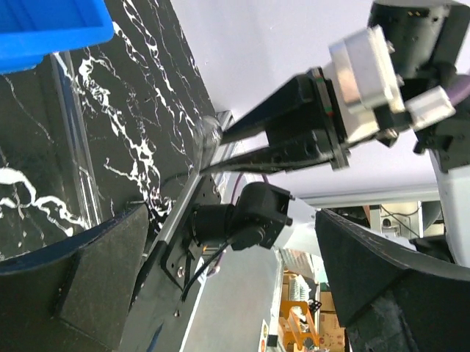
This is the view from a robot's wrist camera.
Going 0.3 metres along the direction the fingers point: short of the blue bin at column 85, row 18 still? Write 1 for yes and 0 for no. 0
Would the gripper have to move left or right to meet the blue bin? Left.
